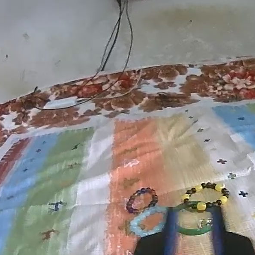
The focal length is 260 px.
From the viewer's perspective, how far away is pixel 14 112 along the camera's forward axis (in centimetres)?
106.9

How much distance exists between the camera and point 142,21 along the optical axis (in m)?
1.104

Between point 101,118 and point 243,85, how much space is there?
560 mm

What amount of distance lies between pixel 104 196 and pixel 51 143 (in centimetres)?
35.6

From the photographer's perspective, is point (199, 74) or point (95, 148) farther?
point (199, 74)

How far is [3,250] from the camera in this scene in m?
0.373

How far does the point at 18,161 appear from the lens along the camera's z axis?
2.279 feet

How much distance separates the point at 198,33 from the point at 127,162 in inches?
31.55

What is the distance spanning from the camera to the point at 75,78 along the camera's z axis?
120.2 cm

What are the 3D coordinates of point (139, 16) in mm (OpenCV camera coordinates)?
(34, -489, 1097)

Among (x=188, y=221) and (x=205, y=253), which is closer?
(x=205, y=253)

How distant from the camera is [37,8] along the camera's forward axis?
107.9 centimetres

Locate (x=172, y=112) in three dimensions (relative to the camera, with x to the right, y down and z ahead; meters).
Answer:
(0.141, -0.046, 0.822)

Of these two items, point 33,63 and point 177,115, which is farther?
point 33,63

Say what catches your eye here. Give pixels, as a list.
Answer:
- dark beaded bracelet (142, 200)
- green bangle (196, 231)

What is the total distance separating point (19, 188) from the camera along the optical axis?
555 mm

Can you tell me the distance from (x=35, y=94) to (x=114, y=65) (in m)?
0.386

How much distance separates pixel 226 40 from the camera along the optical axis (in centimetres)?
112.7
